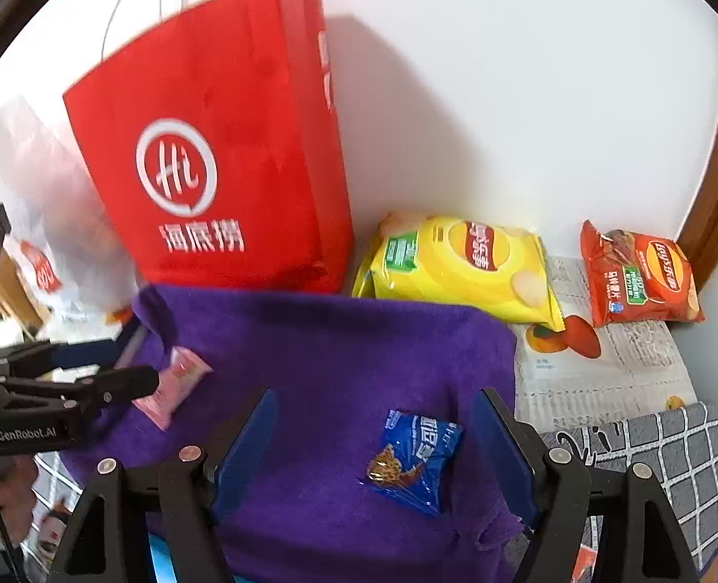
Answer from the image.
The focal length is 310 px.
Query: What's the depth of the red bag near (216, 141) in this frame?
Result: 177 millimetres
Query: Figure out the depth difference between the point at (413, 288) and the closer blue cookie packet near (412, 459)
Result: 87 millimetres
Query: In terms of depth, which comes first from the camera: the point at (263, 492) or the point at (632, 274)?
Result: The point at (263, 492)
Query: Could you tell me how far apart the blue cookie packet near (412, 459) and the point at (267, 468) really are?
Result: 98 millimetres
